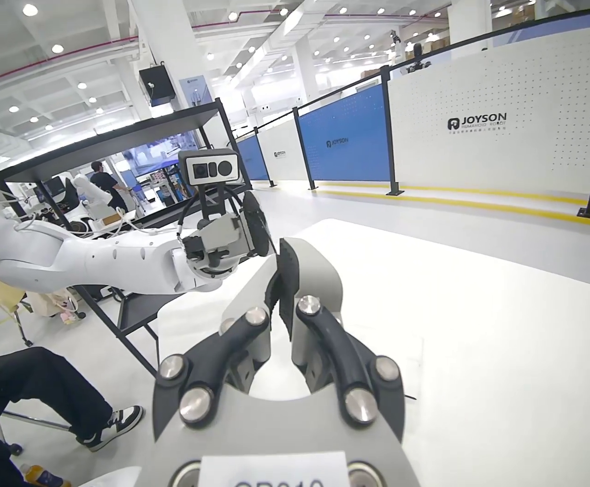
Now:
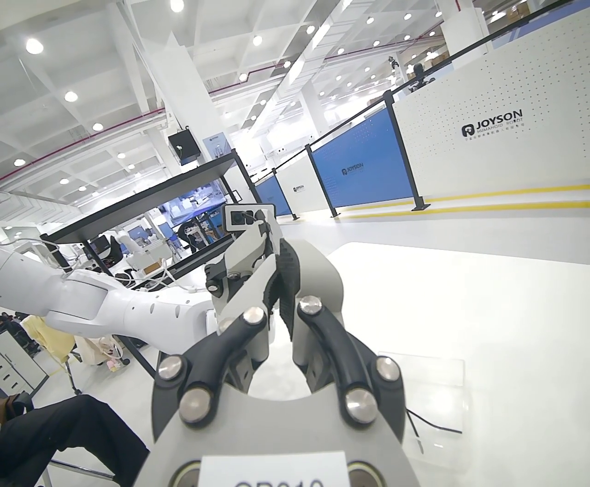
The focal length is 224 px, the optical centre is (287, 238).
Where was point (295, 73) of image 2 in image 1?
[291, 23]
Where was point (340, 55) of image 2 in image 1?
[342, 14]
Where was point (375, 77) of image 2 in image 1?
[374, 48]
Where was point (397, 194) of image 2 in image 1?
[375, 176]
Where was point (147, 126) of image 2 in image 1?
[115, 55]
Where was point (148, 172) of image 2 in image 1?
[112, 109]
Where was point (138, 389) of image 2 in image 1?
[95, 342]
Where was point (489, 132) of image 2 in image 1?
[472, 129]
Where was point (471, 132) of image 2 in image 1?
[456, 126]
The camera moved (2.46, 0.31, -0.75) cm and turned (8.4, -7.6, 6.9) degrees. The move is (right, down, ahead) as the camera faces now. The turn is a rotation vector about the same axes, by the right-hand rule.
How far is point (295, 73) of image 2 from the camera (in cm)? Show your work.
In image 1: (291, 23)
Lens distortion: too large to triangulate
Depth by eye ≈ 469.9 cm
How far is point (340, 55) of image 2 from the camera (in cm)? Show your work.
In image 1: (342, 14)
Lens distortion: too large to triangulate
Depth by eye ≈ 502.9 cm
